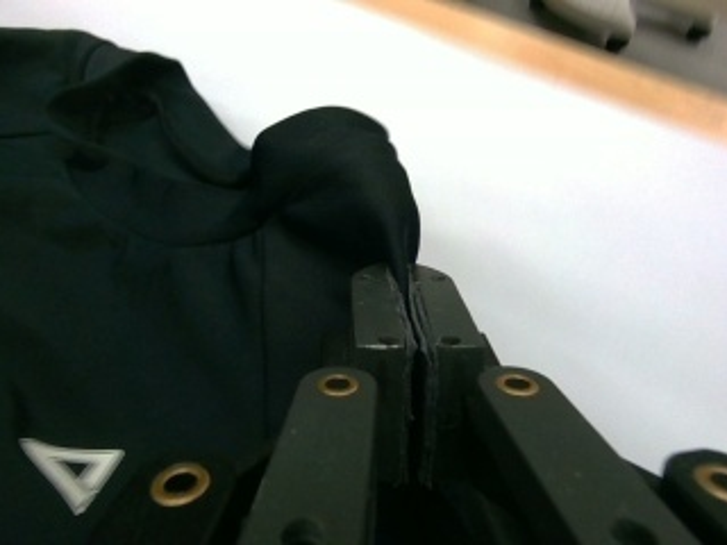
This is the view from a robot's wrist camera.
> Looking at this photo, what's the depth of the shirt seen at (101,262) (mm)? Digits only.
169
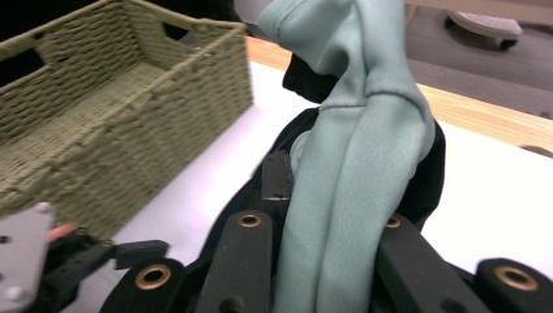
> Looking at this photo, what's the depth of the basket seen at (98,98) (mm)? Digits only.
456
